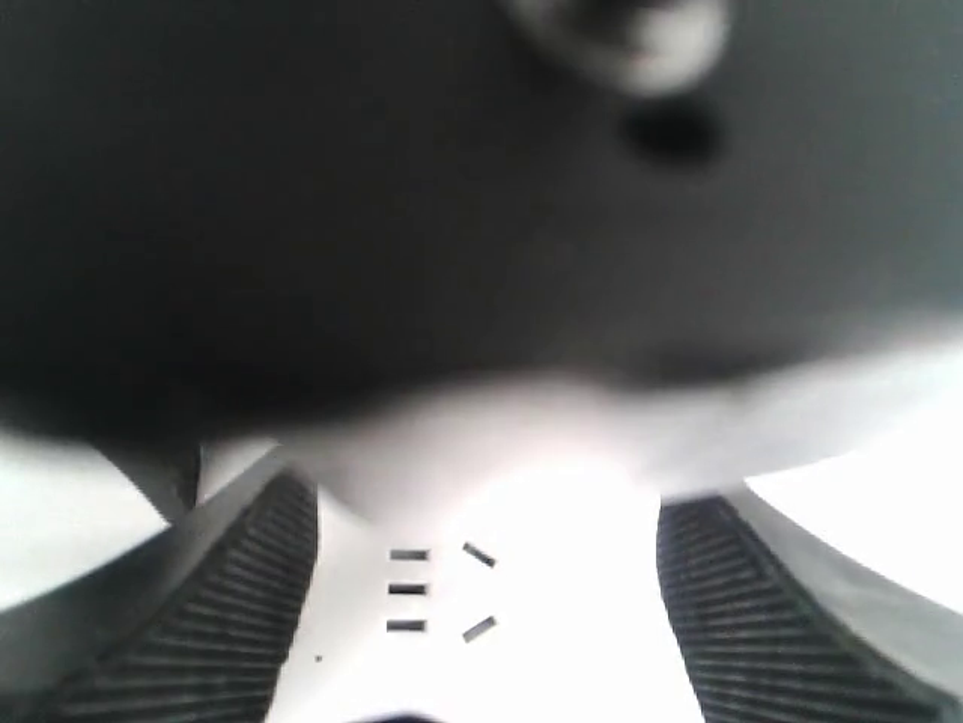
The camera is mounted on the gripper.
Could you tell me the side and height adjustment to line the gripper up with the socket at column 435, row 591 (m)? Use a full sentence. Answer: Getting the TCP in line with the socket at column 435, row 591 takes 0.010 m left and 0.026 m down.
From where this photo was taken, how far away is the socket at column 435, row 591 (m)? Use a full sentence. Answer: The distance from the camera to the socket at column 435, row 591 is 0.148 m.
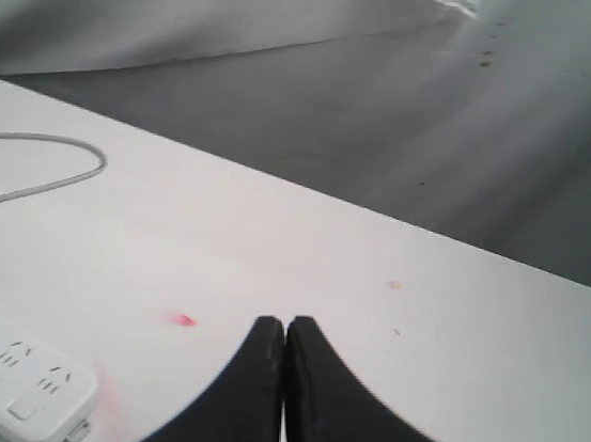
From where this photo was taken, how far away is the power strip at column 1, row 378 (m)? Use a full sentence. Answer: The distance from the camera to the power strip at column 1, row 378 is 0.414 m.
